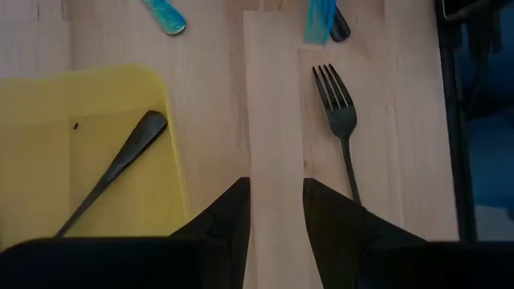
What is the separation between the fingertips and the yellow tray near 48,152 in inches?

7.5 inches

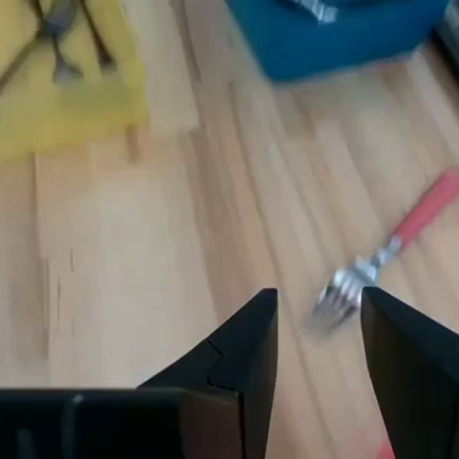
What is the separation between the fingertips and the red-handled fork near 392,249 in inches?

8.4 inches

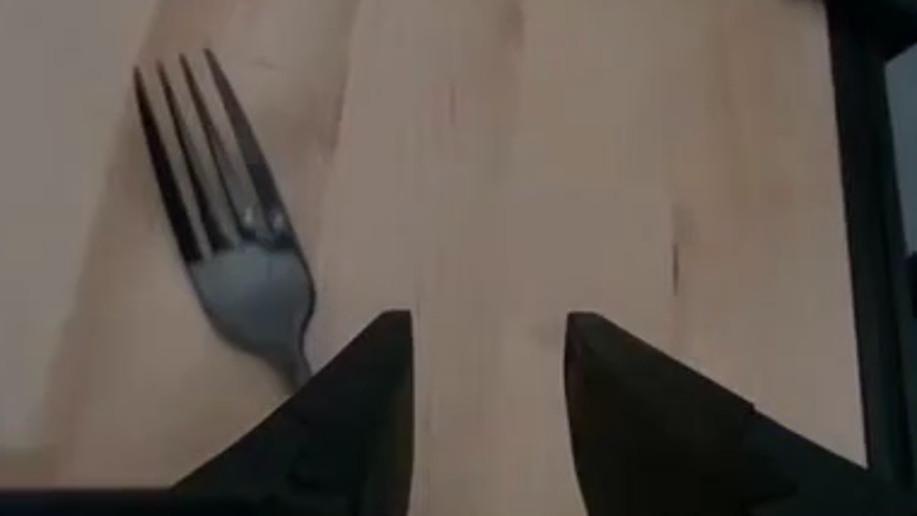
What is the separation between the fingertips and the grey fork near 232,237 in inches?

3.5 inches

